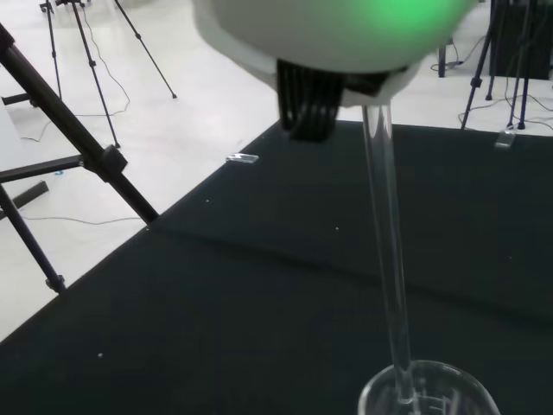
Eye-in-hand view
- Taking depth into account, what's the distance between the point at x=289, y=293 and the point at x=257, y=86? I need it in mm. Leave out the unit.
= 2739
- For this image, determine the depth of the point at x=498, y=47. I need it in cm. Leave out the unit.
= 260.0
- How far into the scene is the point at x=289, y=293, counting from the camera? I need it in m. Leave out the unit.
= 0.496
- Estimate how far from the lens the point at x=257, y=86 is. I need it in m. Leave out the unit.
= 3.113
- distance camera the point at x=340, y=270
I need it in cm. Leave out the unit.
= 51.5
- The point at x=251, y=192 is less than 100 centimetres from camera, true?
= yes
